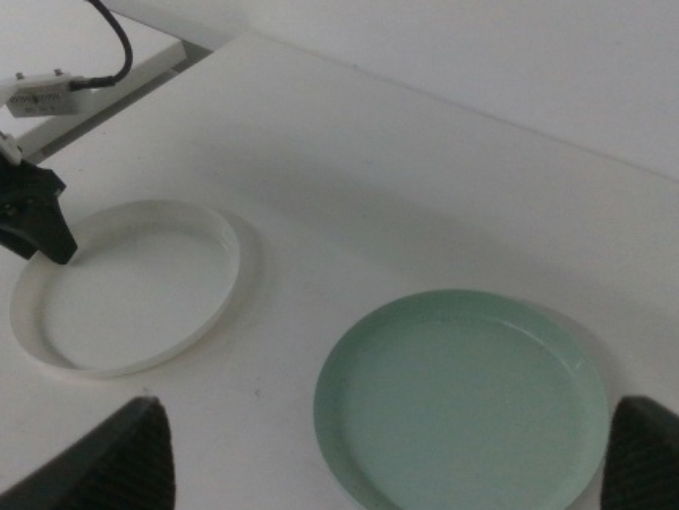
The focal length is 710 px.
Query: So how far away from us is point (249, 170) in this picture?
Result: 27.0 inches.
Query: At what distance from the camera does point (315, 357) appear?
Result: 20.7 inches.
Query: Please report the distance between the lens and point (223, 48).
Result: 33.4 inches.
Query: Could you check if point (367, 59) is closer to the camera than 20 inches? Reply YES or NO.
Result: NO.
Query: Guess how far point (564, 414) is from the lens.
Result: 18.3 inches.
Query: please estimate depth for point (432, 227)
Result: 23.7 inches.
